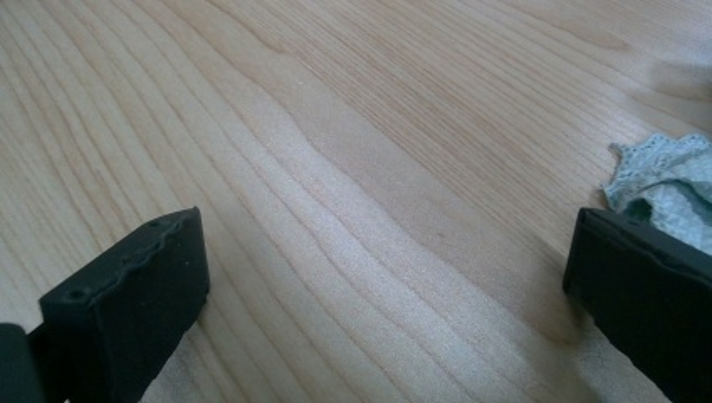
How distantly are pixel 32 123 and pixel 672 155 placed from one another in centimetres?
20.4

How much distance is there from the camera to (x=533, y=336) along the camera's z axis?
3.54 inches

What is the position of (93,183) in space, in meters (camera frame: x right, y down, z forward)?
(-0.079, -0.006, 0.110)

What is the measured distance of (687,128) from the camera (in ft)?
0.386

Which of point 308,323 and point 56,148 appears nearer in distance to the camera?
point 308,323

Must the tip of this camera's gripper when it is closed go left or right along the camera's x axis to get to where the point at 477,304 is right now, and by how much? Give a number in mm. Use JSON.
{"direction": "right", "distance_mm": 23}

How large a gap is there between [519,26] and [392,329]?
0.123 metres

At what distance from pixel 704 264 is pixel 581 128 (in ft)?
0.226

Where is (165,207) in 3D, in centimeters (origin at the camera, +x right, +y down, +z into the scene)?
(-5.5, 0.1, 10.7)

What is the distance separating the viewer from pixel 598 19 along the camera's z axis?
14.1cm

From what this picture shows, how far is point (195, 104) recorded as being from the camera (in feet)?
0.405

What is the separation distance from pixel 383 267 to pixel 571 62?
10.3 centimetres

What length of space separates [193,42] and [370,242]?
0.103 meters

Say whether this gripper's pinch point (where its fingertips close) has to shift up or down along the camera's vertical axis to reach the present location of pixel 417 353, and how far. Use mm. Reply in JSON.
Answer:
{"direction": "down", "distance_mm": 29}

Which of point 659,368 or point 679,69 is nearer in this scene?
point 659,368

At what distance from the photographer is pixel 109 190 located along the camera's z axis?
0.358 feet

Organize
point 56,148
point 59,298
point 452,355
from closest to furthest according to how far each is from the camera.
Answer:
point 59,298 < point 452,355 < point 56,148

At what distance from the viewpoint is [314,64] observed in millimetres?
131

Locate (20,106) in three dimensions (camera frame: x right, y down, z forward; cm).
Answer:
(-11.4, -3.3, 12.4)

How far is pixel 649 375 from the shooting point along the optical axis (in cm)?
6.6

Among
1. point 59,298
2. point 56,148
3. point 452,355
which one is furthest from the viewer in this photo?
point 56,148

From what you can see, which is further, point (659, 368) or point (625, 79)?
point (625, 79)

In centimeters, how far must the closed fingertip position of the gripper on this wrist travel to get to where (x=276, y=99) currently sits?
5.7

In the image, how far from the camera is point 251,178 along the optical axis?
110 millimetres

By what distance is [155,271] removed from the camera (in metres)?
0.066

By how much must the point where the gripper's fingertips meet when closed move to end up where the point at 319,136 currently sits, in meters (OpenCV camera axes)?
(-0.020, -0.029, 0.005)

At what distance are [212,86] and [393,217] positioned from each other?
0.079 metres
